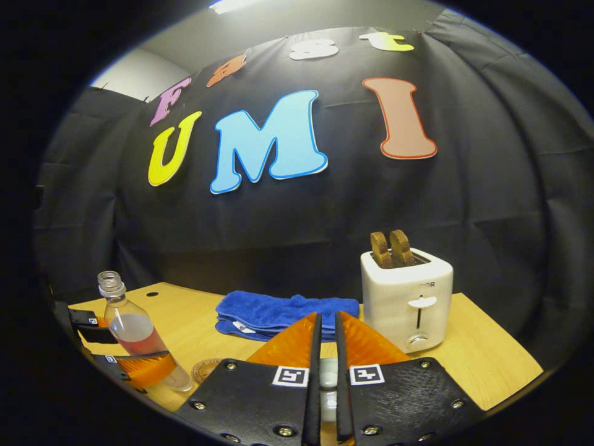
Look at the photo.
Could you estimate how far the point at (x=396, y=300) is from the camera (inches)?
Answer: roughly 8.0 in
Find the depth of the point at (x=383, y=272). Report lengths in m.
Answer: roughly 0.245 m
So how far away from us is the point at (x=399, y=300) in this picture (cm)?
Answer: roughly 20.1 cm
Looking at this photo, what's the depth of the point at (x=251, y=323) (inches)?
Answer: roughly 14.3 in
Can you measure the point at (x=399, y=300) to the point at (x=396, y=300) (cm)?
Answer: roughly 0.4 cm
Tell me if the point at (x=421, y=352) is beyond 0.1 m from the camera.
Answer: yes
